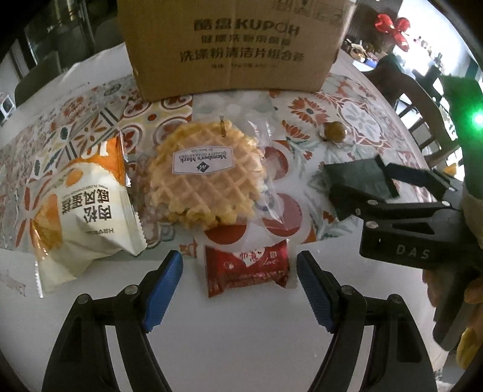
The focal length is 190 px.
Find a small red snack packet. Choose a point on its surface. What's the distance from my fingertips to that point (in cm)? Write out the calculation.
Where the fingertips would meet: at (239, 253), depth: about 13.1 cm
Small red snack packet: at (245, 270), depth: about 10.5 cm
Forward = object depth - fingertip depth = 10.5 - 13.1 = -2.6 cm
Right of the fingertips: about 0.4 cm
Down from the fingertips: about 0.3 cm
Straight-line distance = sqrt(forward^2 + right^2 + down^2) = sqrt((-2.6)^2 + 0.4^2 + 0.3^2) = 2.6 cm
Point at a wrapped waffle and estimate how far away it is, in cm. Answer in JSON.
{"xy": [205, 174], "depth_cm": 11.7}
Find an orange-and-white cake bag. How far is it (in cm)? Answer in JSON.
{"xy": [81, 211], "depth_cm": 7.8}
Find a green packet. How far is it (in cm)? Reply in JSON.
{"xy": [356, 178], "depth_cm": 14.5}
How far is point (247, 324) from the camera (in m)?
0.107
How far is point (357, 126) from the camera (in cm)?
19.3
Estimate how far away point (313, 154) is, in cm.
16.5
